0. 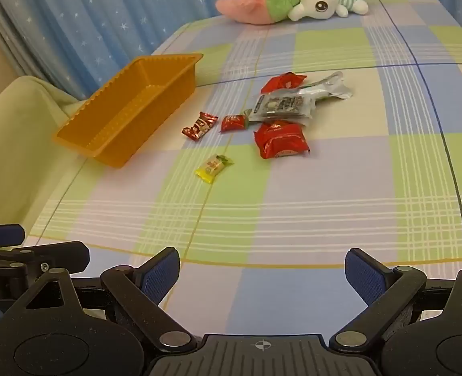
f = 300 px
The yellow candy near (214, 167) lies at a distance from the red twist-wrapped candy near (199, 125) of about 0.097m.
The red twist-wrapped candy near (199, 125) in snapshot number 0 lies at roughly 0.450m from the camera.
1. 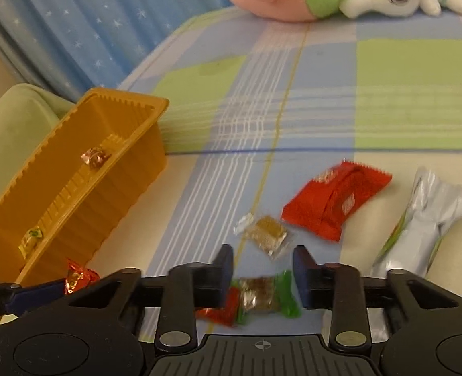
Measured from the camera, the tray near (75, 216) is 0.233m away.
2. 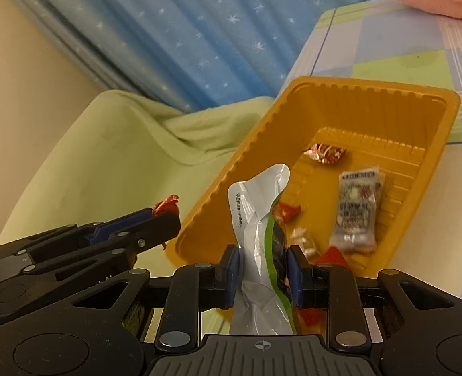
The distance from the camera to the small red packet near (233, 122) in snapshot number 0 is 0.428m.
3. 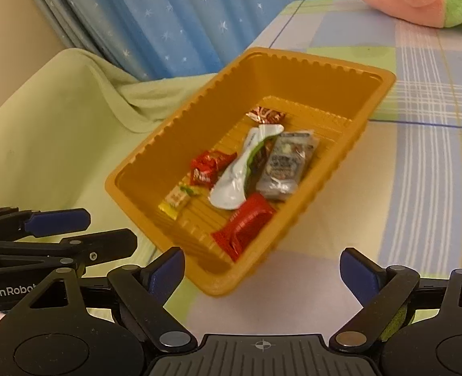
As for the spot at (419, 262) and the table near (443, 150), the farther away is the table near (443, 150).
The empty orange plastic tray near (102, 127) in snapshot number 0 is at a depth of 0.587m.
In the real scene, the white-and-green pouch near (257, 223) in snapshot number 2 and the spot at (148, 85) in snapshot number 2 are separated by 1.180m, point to point.
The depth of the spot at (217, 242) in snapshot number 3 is 0.283m.
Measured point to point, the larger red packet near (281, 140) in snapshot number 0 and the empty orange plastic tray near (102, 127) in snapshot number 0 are 0.415m apart.
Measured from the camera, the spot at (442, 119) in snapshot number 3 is 0.275m away.
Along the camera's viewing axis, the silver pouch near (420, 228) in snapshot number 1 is 0.142m out.
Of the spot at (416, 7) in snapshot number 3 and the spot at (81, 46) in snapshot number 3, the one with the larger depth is the spot at (81, 46) in snapshot number 3.
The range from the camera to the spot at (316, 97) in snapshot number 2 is 0.350m.
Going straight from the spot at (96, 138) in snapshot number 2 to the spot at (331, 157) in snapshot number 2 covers 0.956m.
